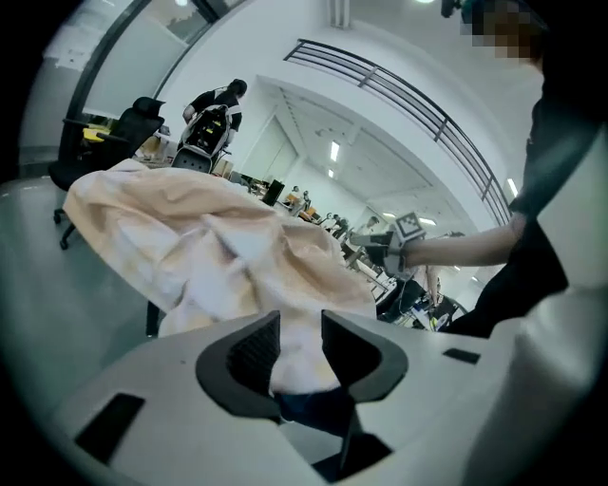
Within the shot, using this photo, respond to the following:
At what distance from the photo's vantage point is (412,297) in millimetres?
1037

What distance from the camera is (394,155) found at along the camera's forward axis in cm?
219.8

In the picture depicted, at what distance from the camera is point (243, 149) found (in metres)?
2.802

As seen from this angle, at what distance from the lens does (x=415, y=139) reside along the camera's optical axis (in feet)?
4.916

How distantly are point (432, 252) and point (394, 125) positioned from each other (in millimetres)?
2353

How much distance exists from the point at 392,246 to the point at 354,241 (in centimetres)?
9.8

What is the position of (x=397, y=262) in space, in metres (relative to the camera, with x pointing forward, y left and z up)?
(0.304, -0.225, -0.051)

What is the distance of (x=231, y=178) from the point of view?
2.842 m

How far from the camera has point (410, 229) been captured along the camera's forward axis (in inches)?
10.92

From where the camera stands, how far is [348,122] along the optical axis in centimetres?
222.2

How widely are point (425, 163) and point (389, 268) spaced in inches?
93.37

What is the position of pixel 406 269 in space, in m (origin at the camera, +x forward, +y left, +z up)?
(0.300, -0.249, -0.068)

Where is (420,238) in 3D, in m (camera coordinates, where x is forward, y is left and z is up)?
(0.273, -0.266, 0.005)

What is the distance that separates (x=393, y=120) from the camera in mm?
1491

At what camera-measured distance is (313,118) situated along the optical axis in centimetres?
274.7
